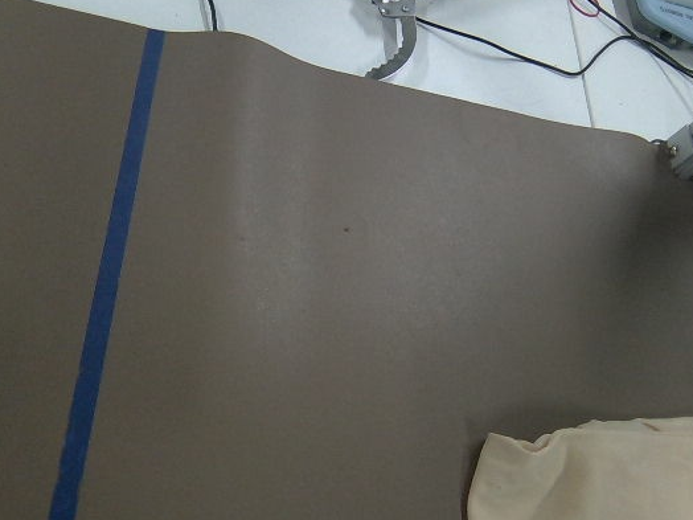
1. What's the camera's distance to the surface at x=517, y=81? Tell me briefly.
The surface at x=517, y=81 is at a depth of 61.3 centimeters.
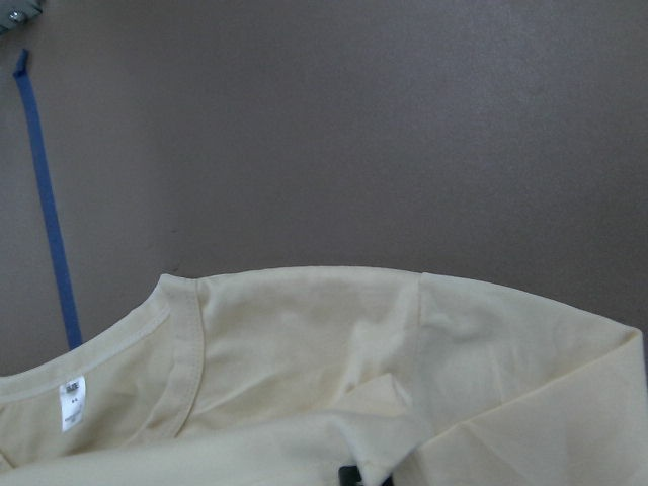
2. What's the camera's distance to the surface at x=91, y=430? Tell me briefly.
The surface at x=91, y=430 is at a depth of 25.5 centimeters.
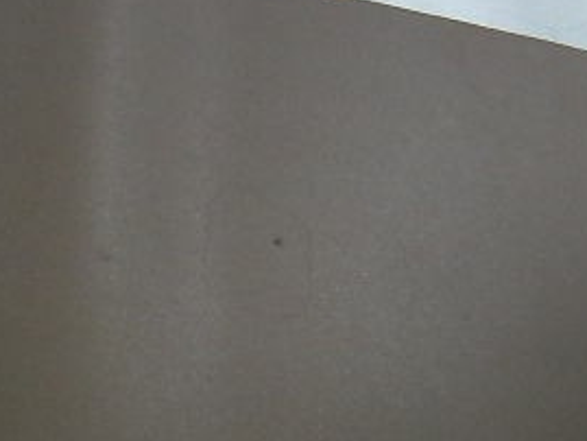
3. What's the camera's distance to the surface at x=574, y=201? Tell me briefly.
The surface at x=574, y=201 is at a depth of 40.1 centimeters.
